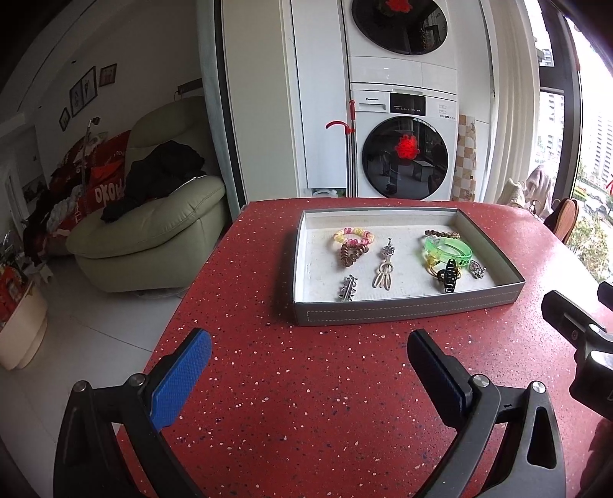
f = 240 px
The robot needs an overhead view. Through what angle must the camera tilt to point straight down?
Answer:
About 57 deg.
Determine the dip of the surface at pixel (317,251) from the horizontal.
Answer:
About 1 deg.
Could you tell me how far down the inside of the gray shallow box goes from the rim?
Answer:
About 3.2 cm.
